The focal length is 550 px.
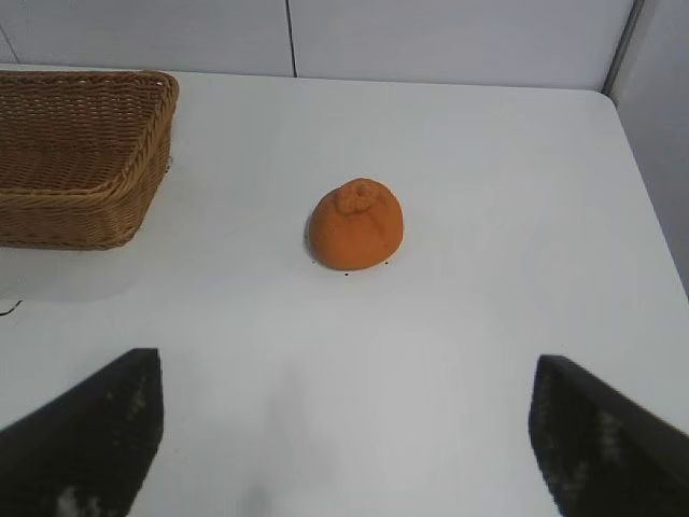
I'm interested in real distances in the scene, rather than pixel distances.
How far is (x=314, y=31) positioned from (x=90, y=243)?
348 mm

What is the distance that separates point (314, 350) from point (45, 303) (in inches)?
8.68

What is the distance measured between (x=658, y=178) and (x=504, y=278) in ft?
0.902

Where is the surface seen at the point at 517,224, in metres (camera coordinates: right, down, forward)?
(0.154, -0.020, 0.503)

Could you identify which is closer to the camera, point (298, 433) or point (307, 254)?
point (298, 433)

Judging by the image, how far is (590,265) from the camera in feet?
1.534

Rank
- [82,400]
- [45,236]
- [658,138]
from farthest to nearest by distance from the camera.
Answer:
1. [658,138]
2. [45,236]
3. [82,400]

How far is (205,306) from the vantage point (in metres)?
0.440

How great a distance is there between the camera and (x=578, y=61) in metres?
0.634

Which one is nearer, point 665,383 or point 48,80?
point 665,383

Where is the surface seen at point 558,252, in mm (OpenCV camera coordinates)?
(181, 5, 479)

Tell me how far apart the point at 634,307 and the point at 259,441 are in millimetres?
302

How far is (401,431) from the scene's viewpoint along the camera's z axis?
366 mm

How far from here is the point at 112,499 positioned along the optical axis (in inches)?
3.88

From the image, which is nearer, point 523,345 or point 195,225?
point 523,345

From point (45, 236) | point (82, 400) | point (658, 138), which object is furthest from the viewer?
point (658, 138)

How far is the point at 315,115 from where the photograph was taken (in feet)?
2.071

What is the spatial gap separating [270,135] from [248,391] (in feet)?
1.024

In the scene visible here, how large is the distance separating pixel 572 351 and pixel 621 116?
352 mm

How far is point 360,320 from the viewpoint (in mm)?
428

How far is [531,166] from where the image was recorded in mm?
564

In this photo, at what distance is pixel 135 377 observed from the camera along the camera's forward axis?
10.5cm

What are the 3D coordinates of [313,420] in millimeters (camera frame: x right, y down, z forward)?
(-23, 117, 371)
